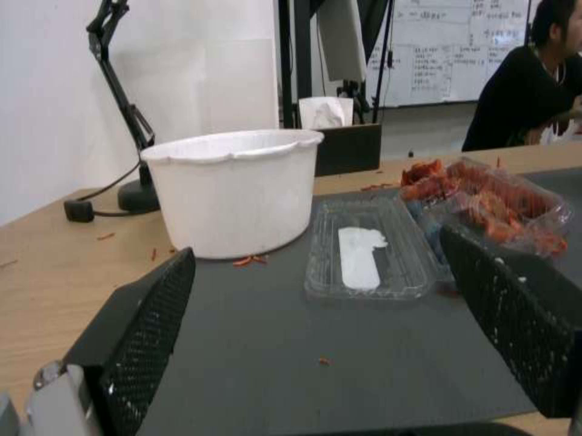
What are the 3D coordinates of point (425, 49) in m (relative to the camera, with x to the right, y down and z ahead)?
(1.154, -1.099, 2.489)

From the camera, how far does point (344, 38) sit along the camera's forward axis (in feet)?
4.20

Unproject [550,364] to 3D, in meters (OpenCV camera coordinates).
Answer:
(0.064, 0.027, 0.072)

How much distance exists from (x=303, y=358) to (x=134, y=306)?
0.455 feet

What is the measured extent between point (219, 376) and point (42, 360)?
0.467 feet

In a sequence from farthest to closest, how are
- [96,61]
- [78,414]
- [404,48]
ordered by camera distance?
[404,48]
[96,61]
[78,414]

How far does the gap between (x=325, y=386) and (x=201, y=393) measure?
0.251 feet

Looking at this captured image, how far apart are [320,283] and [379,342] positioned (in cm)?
7.8

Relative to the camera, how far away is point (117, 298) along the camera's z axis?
0.09 meters

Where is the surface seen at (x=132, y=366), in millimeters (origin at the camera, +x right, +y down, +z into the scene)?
(-41, 28, 76)

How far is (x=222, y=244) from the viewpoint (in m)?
0.32

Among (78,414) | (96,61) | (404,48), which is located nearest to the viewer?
(78,414)

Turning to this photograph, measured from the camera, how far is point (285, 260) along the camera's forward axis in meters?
0.32

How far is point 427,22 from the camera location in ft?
8.02

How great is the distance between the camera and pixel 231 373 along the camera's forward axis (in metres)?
0.19

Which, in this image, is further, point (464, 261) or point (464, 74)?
point (464, 74)

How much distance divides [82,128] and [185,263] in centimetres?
73.5

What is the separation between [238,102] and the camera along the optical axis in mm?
680

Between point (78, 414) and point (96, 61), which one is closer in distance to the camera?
point (78, 414)

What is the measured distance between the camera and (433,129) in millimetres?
2859

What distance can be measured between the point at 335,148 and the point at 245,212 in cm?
38.5

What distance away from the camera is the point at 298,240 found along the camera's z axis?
35.8cm

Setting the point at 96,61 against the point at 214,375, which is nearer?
the point at 214,375
